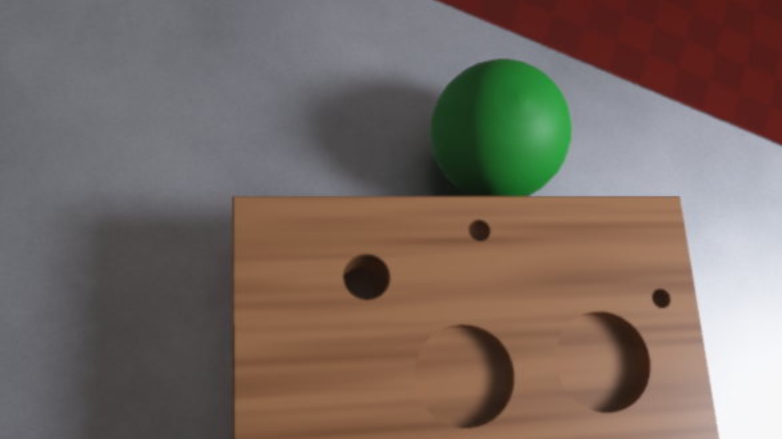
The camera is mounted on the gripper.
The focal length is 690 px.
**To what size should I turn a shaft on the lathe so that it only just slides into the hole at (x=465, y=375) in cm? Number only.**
2.4

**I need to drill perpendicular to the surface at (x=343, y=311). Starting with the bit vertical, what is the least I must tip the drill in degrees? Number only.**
0

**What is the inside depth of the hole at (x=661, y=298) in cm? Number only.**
0.3

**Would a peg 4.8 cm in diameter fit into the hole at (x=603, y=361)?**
No

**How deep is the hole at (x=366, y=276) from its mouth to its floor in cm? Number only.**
1.4

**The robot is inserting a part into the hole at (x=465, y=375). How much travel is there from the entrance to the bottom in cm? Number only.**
0.4

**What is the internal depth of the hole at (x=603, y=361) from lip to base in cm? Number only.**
0.5

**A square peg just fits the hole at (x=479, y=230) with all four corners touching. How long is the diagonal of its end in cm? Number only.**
0.6

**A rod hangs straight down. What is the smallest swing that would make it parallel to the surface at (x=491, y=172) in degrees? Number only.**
27

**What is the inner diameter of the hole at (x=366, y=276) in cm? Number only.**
1.1

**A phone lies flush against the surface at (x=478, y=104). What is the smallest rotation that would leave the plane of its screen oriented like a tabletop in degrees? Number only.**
35

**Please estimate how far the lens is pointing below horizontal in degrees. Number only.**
70

